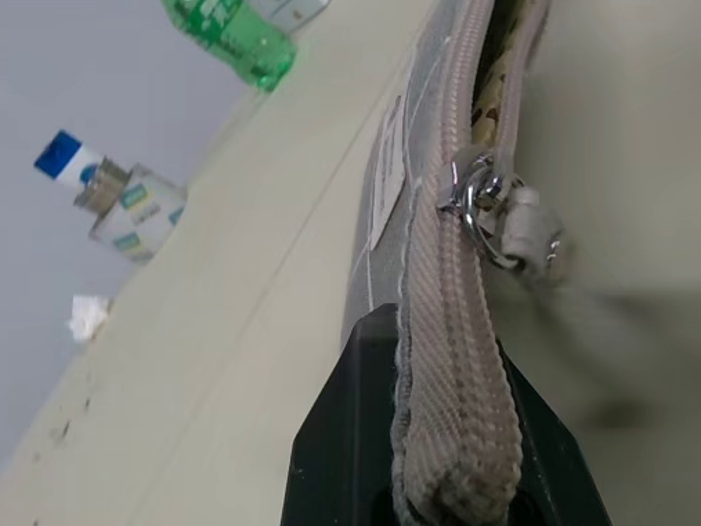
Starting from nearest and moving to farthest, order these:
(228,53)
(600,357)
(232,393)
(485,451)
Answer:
1. (485,451)
2. (600,357)
3. (232,393)
4. (228,53)

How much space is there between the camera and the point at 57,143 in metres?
0.510

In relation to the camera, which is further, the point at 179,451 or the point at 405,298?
the point at 179,451

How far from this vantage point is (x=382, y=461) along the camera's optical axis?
2.40 inches

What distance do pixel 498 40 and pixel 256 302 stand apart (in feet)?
0.704

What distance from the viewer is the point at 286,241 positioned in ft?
1.007

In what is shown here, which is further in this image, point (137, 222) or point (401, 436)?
point (137, 222)

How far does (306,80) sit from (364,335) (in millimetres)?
417

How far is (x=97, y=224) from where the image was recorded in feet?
1.758

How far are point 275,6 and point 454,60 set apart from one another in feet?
1.781

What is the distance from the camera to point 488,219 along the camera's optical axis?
0.240 ft

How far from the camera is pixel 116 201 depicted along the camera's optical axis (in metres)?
0.529

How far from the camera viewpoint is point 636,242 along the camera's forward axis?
12.2cm

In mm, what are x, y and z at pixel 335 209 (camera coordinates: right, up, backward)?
(-8, 27, -278)

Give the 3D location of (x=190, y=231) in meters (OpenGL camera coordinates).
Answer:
(-0.142, 0.028, -0.491)

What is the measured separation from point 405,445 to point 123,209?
0.526m

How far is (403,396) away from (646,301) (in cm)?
7.5

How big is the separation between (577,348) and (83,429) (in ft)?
1.352

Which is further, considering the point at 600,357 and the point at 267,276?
the point at 267,276

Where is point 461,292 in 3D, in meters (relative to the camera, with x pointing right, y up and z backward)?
(0.013, -0.004, -0.067)

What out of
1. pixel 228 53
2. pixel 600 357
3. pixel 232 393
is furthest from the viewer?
pixel 228 53

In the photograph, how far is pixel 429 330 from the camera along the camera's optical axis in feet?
0.214

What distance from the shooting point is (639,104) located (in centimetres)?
14.7
